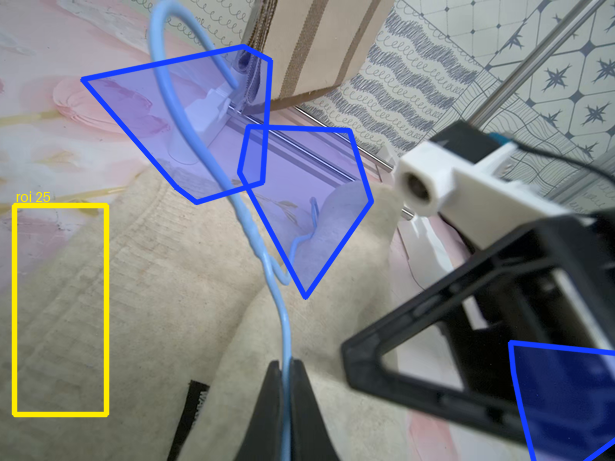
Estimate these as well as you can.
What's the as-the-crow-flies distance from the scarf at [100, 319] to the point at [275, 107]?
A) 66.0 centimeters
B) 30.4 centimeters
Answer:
B
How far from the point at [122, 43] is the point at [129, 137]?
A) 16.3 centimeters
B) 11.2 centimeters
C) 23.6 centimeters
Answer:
C
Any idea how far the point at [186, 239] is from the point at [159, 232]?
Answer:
2.0 centimeters.
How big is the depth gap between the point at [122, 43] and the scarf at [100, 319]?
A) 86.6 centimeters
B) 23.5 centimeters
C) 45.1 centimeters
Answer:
B
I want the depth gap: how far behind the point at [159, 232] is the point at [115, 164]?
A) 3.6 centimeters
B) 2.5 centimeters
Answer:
A
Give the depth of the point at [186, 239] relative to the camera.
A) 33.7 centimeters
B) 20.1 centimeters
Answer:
B
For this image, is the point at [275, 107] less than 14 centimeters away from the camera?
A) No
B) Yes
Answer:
A
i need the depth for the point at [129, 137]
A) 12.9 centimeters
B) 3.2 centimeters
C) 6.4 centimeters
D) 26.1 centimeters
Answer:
D
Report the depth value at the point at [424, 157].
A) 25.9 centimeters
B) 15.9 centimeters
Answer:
B
